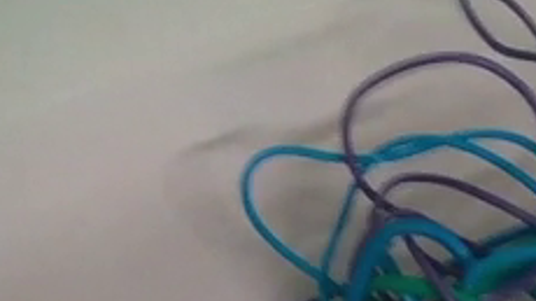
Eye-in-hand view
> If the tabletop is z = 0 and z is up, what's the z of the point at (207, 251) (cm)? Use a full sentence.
Measured up from the tabletop, the point at (207, 251) is at 0.0 cm.
